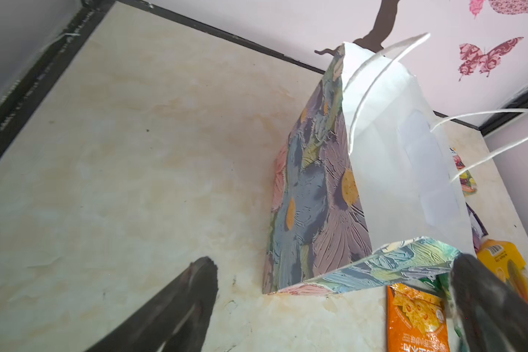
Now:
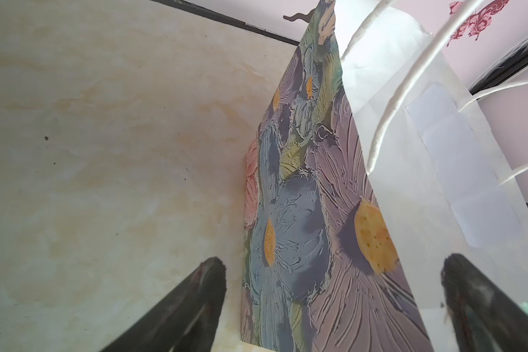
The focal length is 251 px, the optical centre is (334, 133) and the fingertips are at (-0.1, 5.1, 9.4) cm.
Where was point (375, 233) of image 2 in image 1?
[350, 185]
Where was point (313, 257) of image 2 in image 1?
[318, 213]
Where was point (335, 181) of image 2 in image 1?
[334, 163]
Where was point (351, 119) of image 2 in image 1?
[344, 125]
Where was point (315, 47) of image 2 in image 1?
[331, 82]
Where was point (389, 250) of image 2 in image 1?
[355, 192]
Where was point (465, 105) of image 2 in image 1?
[434, 127]
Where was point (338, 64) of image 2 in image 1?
[341, 94]
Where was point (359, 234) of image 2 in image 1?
[343, 188]
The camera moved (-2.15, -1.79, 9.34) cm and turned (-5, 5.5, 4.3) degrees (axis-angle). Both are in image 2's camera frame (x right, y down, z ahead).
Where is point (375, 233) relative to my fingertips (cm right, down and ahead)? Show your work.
Same point in image 1: (350, 185)
Lens distortion: small
Corrected for the turn = (350, 185) rotated by (5, -5.5, -4.3) degrees = (329, 162)
Shift in y = 162 - 233 = -71 px
Pixels from centre = 162 - 133 = 29 px
Depth = (focal length * move down - pixels from centre * move ahead) / shift = (251 * (-1.79) - 29 * 9.34) / (-71) = (-449.29 - 270.86) / (-71) = -720.15 / (-71) = 10.1 cm
Right of the camera ≈ 1.7 cm
Down from the camera ≈ 3.8 cm
From the fingertips = (right, down, depth) - fingertips = (1.7, 3.8, 10.1) - (-0.1, 5.1, 9.4) = (1.8, -1.3, 0.7) cm
Would closing now pinch that exact spot? maybe
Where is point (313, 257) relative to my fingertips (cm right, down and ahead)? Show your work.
Same point in image 1: (318, 213)
Lens distortion: small
Corrected for the turn = (318, 213) rotated by (5, -5.5, -4.3) degrees = (299, 192)
Shift in y = 192 - 257 = -65 px
Pixels from centre = 192 - 133 = 59 px
Depth = (focal length * move down - pixels from centre * move ahead) / shift = (251 * (-1.79) - 59 * 9.34) / (-65) = (-449.29 - 551.06) / (-65) = -1000.35 / (-65) = 15.4 cm
Right of the camera ≈ -1.3 cm
Down from the camera ≈ 7.2 cm
From the fingertips = (right, down, depth) - fingertips = (-1.3, 7.2, 15.4) - (-0.1, 5.1, 9.4) = (-1.2, 2.1, 6.0) cm
Would closing now pinch that exact spot? no
